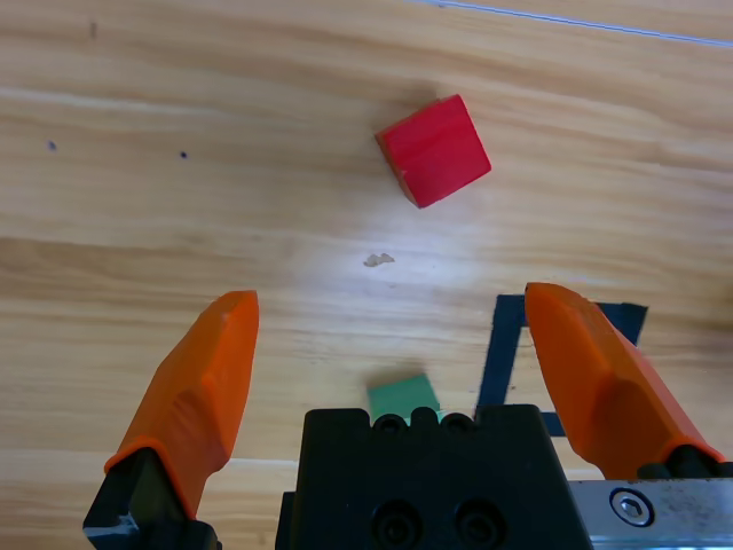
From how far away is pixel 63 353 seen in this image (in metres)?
0.27

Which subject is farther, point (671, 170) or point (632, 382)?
point (671, 170)

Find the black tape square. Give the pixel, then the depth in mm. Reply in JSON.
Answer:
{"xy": [504, 350], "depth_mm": 292}

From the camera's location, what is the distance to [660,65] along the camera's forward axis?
9.68 inches

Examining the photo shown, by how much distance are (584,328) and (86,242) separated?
255 mm

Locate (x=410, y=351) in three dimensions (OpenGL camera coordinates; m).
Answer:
(0.029, -0.046, -0.287)

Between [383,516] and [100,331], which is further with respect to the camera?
[100,331]

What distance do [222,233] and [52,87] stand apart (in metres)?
0.11

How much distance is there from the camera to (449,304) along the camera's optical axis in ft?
0.92

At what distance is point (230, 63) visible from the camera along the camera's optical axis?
230 mm

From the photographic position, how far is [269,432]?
29.6 cm

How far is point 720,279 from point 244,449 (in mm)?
331

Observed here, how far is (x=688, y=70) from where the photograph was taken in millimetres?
248

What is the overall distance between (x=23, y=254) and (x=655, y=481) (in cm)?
30.1

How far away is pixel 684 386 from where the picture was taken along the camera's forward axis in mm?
312

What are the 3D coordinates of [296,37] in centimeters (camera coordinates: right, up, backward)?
(-3.5, 12.3, -22.8)

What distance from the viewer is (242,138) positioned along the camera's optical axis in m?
0.24

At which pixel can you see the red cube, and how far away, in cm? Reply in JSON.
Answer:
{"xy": [435, 150], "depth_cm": 21.1}

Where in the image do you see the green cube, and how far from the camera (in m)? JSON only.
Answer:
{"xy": [403, 397], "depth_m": 0.281}

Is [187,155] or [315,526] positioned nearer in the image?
[315,526]
